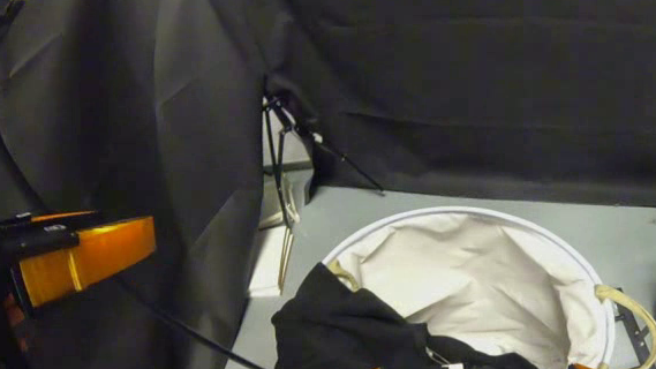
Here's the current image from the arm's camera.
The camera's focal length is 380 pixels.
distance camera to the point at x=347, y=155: 110.8 cm
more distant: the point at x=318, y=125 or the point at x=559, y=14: The point at x=318, y=125
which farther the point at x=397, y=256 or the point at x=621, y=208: The point at x=621, y=208
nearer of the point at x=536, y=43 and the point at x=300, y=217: The point at x=536, y=43
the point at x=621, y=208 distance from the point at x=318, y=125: 93.6 cm
